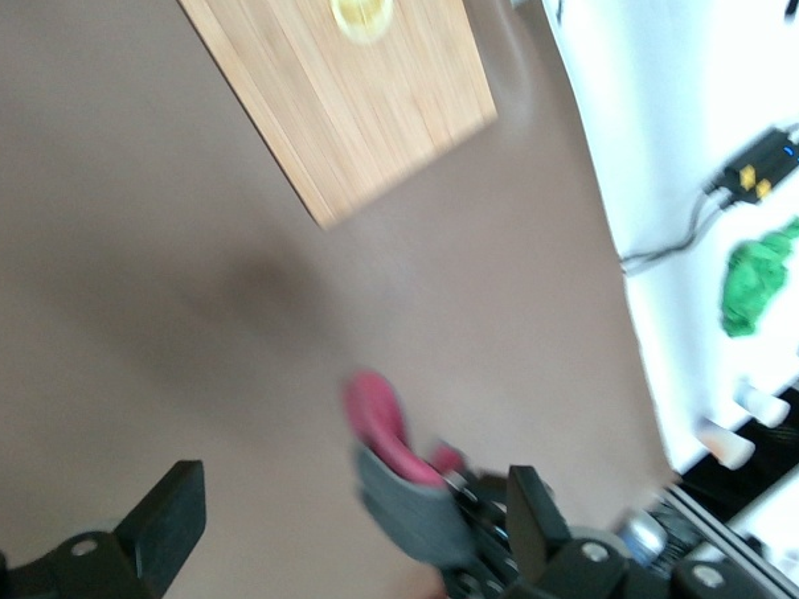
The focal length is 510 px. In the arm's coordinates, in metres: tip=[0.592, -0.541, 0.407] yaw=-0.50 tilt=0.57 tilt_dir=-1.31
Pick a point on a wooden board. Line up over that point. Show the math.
Wooden board: at (351, 115)
Going straight down, the gripper lands at: (203, 185)
Error right in the image ≈ 0.154 m
Error up in the image ≈ 0.053 m
Image right, in the arm's axes = (cos(yaw), sin(yaw)) = (cos(-0.50), sin(-0.50)) = (0.878, -0.479)
Image up, in the arm's axes = (-sin(yaw), cos(yaw)) = (0.479, 0.878)
Move = error right * image right + error up * image up = 0.154 * (0.878, -0.479) + 0.053 * (0.479, 0.878) = (0.161, -0.027) m
Goal = tip + move = (0.592, -0.541) + (0.161, -0.027) = (0.753, -0.568) m
Length of the move = sqrt(0.161^2 + (-0.027)^2) = 0.163 m
Already lined up (within 0.02 m)? 0.163 >= 0.02, so no
